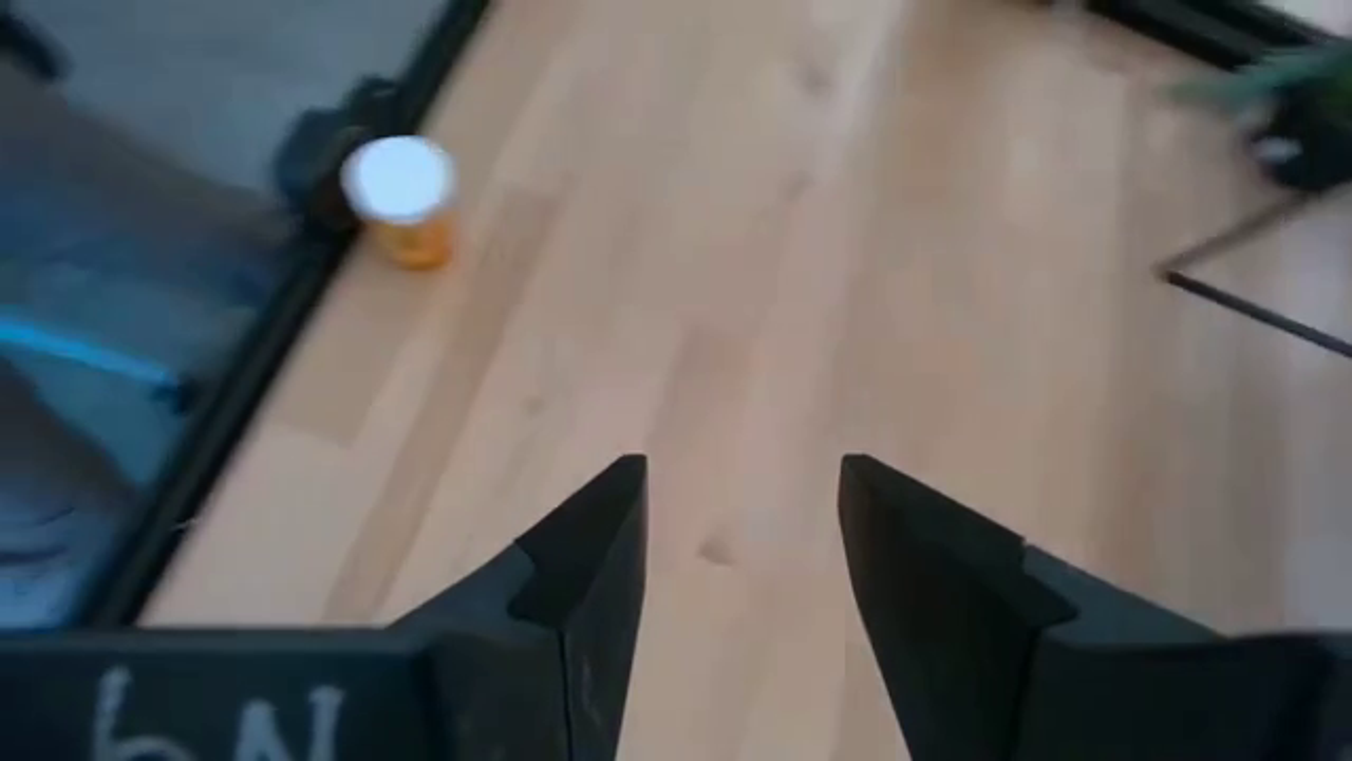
Query: how wide would u say the white cap near <402, 168> is
[centimetres]
Result: 5.2 cm
Query: what depth is the white cap near <402, 168> at
[centimetres]
Result: 33.4 cm
